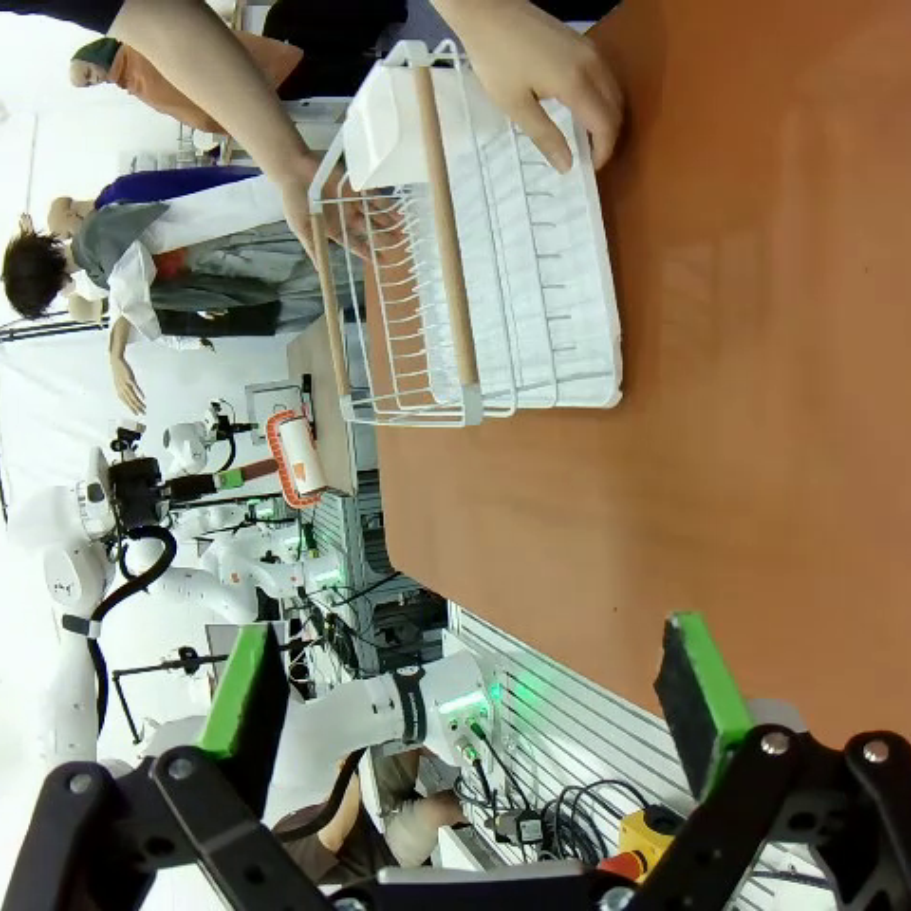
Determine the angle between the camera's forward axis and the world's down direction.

approx. 68 deg

